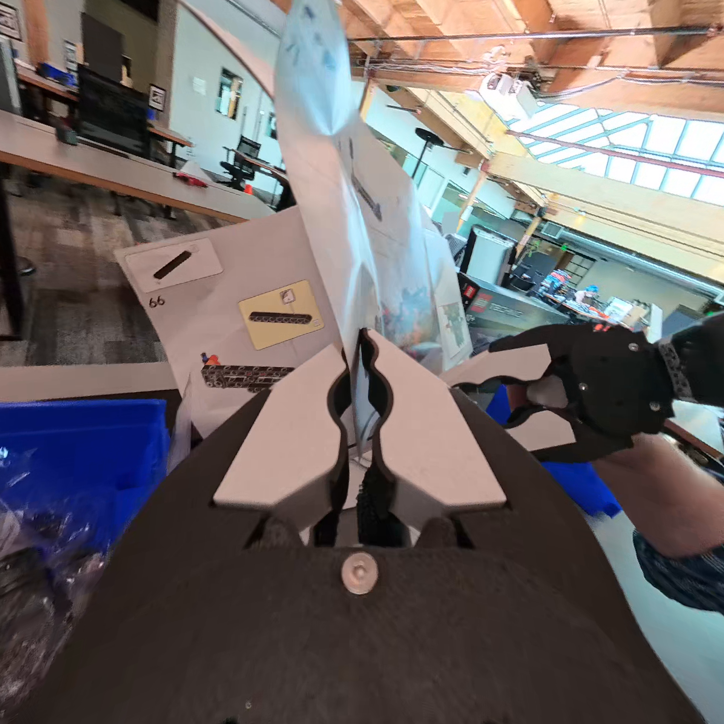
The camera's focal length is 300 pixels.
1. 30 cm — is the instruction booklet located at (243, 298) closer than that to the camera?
Yep.
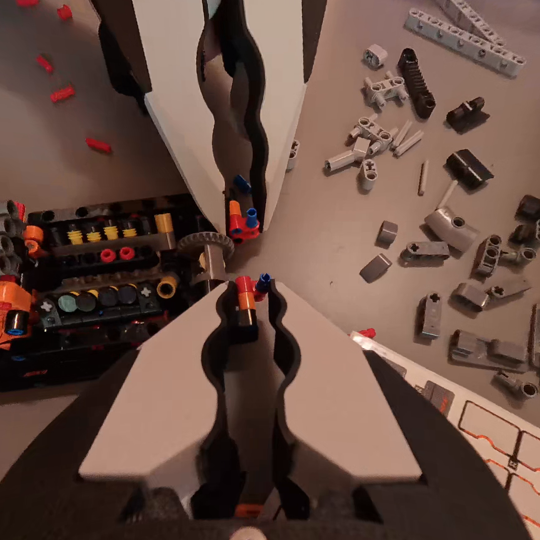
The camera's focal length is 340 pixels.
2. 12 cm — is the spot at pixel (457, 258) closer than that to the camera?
Nope.
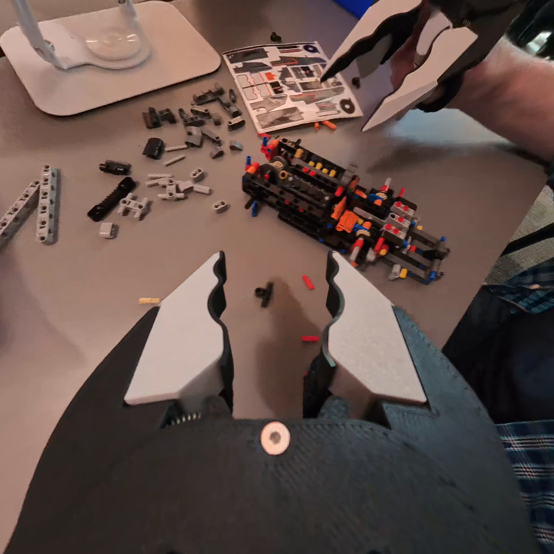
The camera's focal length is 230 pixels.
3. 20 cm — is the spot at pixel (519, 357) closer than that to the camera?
Nope.
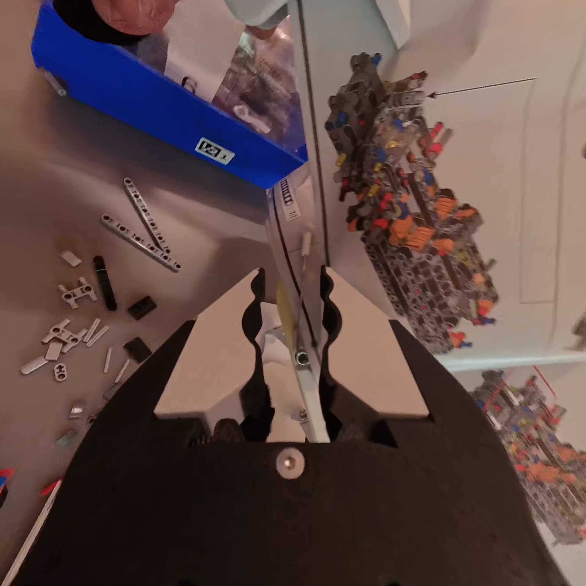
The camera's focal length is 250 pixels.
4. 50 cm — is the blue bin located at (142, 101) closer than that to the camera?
Yep.
